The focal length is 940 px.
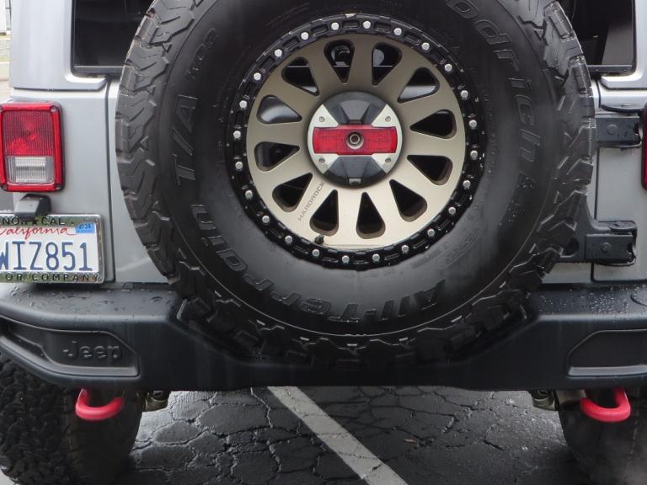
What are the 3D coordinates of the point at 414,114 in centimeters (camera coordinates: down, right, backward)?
(-31, 22, -226)

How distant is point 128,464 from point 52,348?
1.01m

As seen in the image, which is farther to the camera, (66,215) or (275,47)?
(66,215)

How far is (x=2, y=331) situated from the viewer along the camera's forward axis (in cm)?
269

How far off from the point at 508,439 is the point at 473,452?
19 centimetres

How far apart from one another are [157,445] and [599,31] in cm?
220

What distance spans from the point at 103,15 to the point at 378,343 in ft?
3.94

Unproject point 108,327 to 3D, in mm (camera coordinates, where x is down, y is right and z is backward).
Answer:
(226, -575, -2530)

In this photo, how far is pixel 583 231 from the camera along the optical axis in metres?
2.62

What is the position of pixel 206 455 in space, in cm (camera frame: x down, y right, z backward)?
(78, -43, -352)

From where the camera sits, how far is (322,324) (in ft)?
7.48

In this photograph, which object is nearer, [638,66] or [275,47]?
[275,47]

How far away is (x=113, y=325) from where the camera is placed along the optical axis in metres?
2.53

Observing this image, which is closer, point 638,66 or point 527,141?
point 527,141

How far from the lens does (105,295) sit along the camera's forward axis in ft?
8.70

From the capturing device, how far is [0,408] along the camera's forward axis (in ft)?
9.69

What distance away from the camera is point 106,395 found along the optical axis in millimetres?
2755

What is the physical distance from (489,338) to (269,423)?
151 cm

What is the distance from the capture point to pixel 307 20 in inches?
85.0

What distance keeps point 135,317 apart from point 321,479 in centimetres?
113

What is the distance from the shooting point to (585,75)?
2200 millimetres
